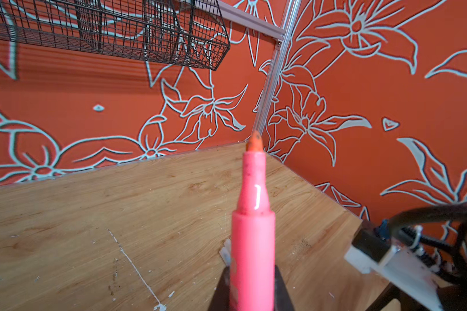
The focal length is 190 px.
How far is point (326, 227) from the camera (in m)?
0.516
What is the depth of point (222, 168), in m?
0.622
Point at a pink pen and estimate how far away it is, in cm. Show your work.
Position in the image: (252, 264)
Opposite edges: (231, 238), (274, 239)
Apparent size = √((274 − 231)² + (239 − 238)²) = 43 px
Actual size ≈ 1.4 cm
Distance = focal length × actual size / apparent size = 190 × 1.4 / 43 = 6.2 cm
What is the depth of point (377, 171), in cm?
60.3
